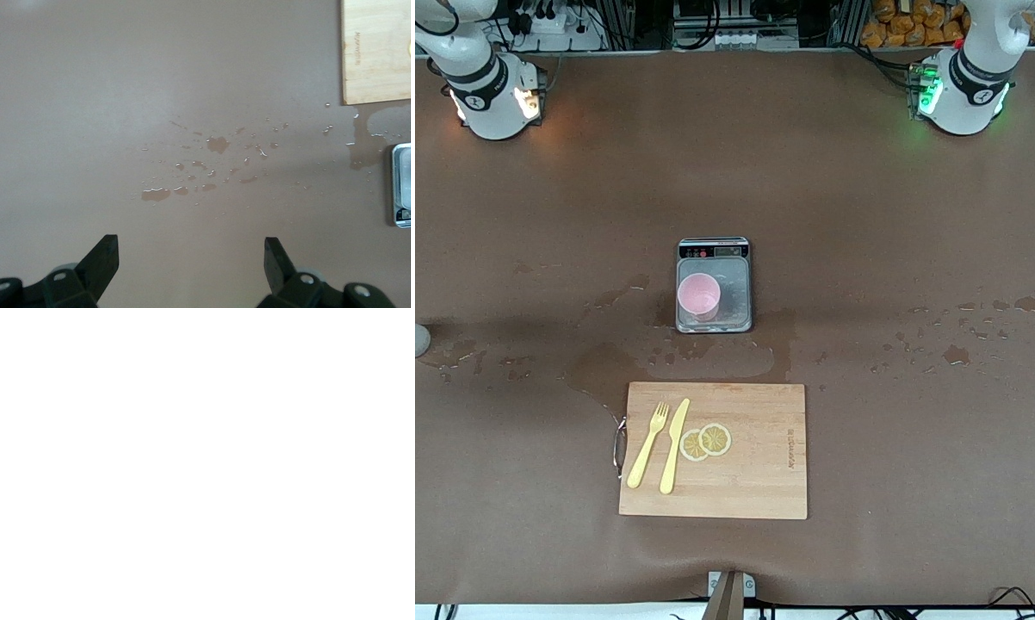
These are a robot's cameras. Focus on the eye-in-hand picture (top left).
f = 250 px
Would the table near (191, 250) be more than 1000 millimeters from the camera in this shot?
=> no
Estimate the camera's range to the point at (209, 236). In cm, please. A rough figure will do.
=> Roughly 63 centimeters.
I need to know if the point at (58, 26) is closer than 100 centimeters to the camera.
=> yes
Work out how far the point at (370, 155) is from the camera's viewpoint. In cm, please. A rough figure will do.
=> Somewhere near 59 centimeters.
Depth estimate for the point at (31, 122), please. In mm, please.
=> It's 605 millimeters away.
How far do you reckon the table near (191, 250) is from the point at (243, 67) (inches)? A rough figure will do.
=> Close to 19 inches.
